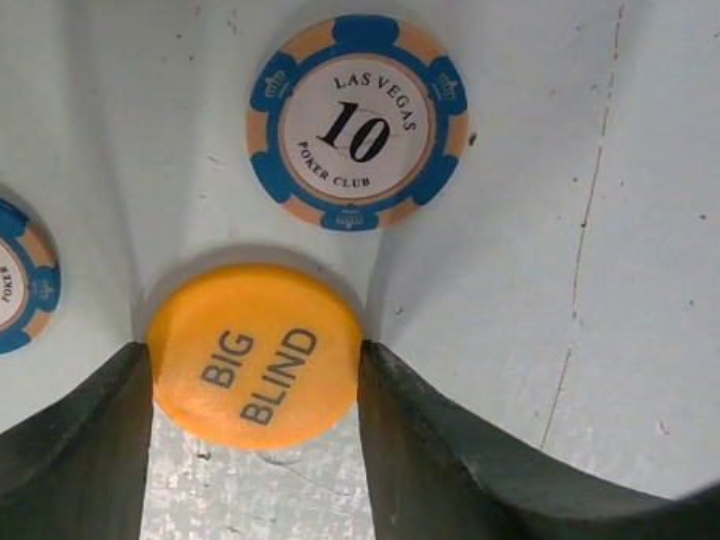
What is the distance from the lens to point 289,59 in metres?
0.12

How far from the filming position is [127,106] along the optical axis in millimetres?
118

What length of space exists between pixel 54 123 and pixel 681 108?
0.11 m

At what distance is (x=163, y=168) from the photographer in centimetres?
12.5

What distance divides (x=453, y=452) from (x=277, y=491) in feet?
0.32

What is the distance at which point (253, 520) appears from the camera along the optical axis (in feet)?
0.58

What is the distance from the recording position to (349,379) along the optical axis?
0.492 feet

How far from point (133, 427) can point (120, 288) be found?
0.05 meters

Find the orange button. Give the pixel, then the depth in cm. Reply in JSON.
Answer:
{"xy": [256, 354], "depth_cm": 14.3}

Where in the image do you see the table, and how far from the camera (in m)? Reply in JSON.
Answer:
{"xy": [689, 292], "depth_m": 0.154}

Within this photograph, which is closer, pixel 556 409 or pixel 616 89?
pixel 616 89

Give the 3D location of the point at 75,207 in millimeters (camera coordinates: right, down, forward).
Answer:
(-56, -12, 127)

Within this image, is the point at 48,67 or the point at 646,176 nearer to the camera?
the point at 48,67

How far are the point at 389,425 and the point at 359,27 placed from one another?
0.07 meters

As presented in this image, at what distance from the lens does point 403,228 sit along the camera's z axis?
13.8 cm

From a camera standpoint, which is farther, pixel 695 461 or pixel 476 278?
pixel 695 461

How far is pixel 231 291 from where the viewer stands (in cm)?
13.7

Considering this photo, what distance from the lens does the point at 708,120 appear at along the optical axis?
0.441 feet

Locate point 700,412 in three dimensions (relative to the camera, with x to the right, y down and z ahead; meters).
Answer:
(0.079, 0.034, 0.172)
